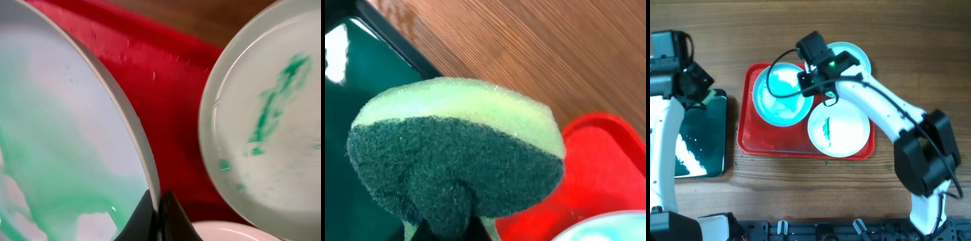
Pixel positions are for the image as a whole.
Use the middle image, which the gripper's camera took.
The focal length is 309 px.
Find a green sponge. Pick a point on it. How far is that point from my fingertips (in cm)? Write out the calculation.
Where the fingertips would meet: at (450, 230), depth ≈ 9.5 cm
Green sponge: at (458, 153), depth ≈ 8.0 cm
Forward = object depth − fingertip depth = 8.0 − 9.5 = -1.5 cm
Right of the fingertips ≈ 0.2 cm
Down from the fingertips ≈ -2.5 cm
Straight-line distance = √(forward² + right² + down²) = √((-1.5)² + 0.2² + (-2.5)²) = 2.9 cm
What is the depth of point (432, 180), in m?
0.082
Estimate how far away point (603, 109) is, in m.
0.323
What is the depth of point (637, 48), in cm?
33.0
